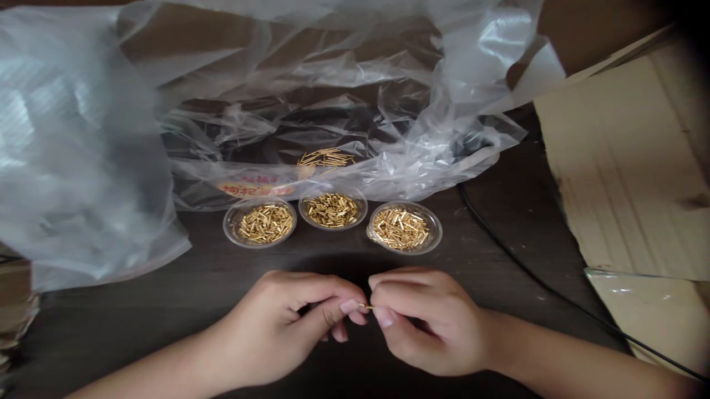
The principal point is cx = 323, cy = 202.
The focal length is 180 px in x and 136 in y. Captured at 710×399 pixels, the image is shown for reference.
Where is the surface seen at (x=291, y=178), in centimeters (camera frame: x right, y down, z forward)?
(-4.4, -4.3, 24.2)

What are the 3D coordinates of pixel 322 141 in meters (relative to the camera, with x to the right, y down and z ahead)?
(-0.002, -0.120, 0.269)

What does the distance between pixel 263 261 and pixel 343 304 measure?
0.110m

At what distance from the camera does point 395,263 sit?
0.690 ft

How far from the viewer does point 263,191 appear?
229 millimetres

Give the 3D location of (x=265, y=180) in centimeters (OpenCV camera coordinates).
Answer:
(-7.6, -3.8, 23.1)

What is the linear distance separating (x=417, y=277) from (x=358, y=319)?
7.0 centimetres

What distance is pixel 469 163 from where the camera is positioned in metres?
0.167

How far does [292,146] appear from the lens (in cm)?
26.7

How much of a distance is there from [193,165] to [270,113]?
13.0cm

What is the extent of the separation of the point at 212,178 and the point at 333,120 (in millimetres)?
197

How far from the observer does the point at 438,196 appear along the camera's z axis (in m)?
0.248

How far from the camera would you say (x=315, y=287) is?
133 millimetres

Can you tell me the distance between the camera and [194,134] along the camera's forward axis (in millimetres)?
216

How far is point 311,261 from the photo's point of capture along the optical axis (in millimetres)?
207

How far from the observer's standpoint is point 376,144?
27.2cm
